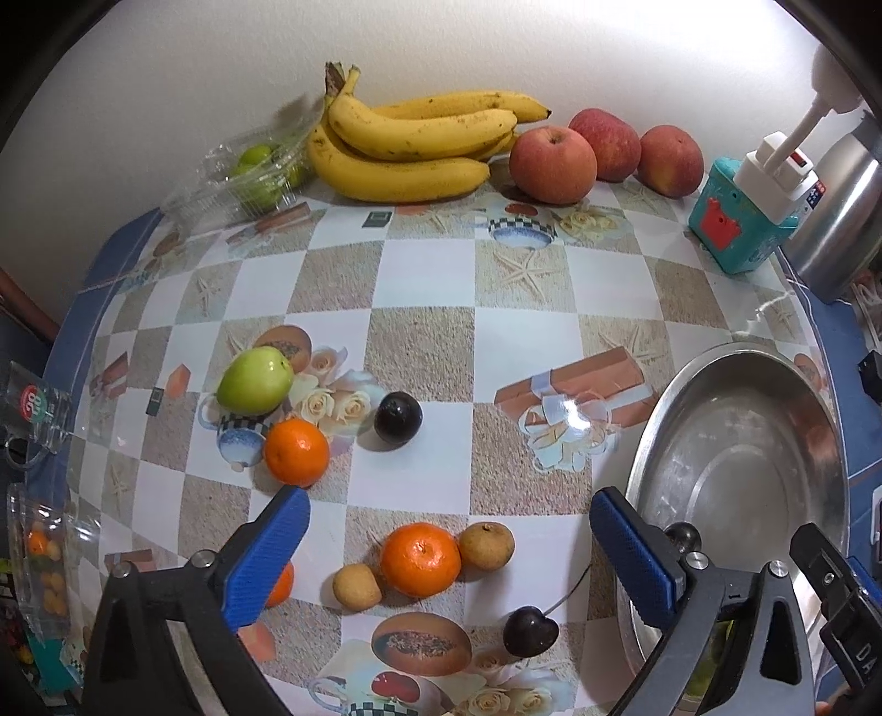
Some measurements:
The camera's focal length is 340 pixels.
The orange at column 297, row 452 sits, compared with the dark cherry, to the left in the photo.
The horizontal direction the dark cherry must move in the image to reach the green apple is left.
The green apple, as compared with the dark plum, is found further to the left in the image.
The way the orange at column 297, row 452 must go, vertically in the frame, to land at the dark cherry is down.
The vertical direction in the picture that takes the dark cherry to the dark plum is up.
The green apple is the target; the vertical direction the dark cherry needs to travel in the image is up.
